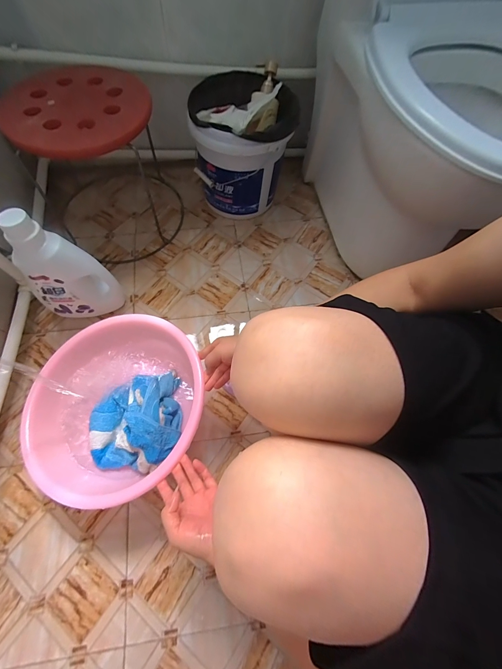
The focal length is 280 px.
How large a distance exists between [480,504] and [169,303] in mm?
659

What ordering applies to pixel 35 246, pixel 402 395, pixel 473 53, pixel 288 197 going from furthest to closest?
pixel 288 197 → pixel 473 53 → pixel 35 246 → pixel 402 395

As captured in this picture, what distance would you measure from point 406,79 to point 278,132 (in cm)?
26.6

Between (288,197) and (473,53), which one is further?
(288,197)

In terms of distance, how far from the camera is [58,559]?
1.609ft

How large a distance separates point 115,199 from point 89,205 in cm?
8.0

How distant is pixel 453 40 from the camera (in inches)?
20.84

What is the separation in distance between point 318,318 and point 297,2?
105.7cm

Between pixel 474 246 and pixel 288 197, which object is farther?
pixel 288 197

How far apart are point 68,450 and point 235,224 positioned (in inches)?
27.80

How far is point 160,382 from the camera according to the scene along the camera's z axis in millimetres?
576

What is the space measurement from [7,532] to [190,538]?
42.7 cm

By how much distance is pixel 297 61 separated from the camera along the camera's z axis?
2.624ft

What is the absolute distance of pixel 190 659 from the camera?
1.535ft

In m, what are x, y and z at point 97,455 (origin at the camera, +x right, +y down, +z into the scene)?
(-0.297, 0.229, 0.523)

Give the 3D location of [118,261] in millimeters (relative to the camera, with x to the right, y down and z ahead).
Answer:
(-373, -205, 743)

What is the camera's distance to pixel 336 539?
15.9cm

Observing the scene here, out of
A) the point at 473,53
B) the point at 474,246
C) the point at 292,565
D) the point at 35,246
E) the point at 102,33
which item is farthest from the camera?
the point at 102,33

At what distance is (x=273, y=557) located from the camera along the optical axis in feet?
0.522

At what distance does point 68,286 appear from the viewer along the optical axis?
1.826ft

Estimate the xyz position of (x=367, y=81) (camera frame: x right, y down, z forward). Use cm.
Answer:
(20.9, -46.7, 51.2)

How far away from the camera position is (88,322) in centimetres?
67.1

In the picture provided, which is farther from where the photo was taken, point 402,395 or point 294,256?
point 294,256
